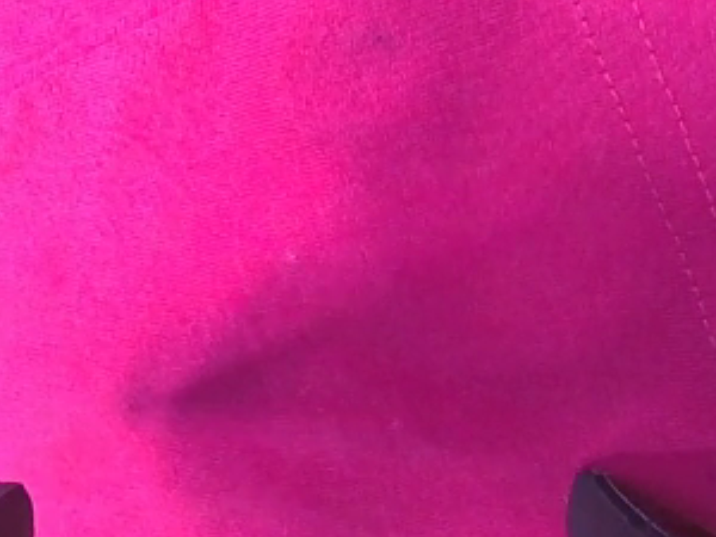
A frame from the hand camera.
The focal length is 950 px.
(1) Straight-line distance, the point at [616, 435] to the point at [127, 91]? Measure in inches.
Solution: 3.6 in
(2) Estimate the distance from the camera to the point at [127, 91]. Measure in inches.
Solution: 5.9 in
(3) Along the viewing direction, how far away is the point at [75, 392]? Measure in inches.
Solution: 6.8 in
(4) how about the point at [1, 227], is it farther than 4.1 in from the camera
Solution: yes
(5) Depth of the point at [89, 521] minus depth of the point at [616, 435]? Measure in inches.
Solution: 1.5 in
